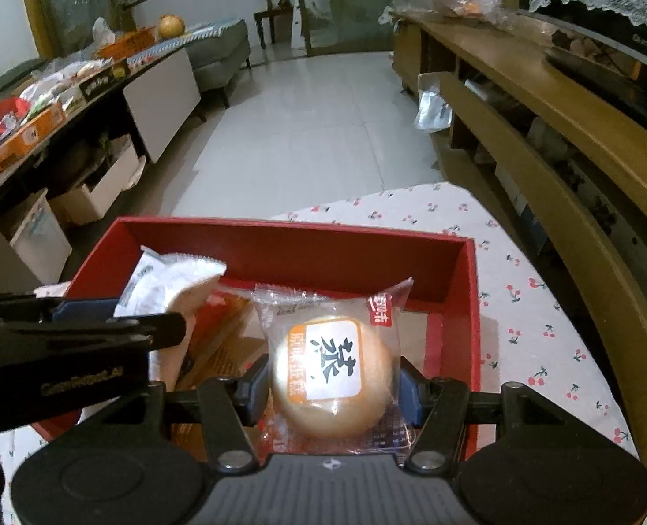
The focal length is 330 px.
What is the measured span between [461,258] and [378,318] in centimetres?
9.0

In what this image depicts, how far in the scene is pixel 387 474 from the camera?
0.050 metres

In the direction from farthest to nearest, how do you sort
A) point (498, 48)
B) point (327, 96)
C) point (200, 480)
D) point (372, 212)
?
point (327, 96) > point (498, 48) > point (372, 212) > point (200, 480)

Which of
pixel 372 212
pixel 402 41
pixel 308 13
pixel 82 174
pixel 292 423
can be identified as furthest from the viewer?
pixel 308 13

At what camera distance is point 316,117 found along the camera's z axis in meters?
1.205

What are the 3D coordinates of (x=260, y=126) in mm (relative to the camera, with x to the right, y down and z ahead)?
(-250, -543, 1214)

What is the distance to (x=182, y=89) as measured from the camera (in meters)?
1.100

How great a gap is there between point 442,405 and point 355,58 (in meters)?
2.315

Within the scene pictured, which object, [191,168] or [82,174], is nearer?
[82,174]

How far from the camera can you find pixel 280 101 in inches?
55.06

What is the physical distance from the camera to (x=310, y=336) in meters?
0.126

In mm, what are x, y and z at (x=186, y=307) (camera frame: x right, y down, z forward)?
(-76, 24, 170)

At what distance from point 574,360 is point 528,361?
45 millimetres

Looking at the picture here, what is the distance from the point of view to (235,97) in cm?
155.9

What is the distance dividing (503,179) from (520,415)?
24.64 inches

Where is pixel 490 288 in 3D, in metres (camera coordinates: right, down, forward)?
(0.137, 0.020, 0.246)

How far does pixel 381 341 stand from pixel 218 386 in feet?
0.209

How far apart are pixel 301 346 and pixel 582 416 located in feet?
0.694

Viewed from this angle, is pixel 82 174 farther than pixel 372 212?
Yes

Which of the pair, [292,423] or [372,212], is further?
[372,212]

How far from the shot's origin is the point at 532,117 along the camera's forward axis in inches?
13.61

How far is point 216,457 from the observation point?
2.12 inches

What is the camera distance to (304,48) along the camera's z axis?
87.99 inches
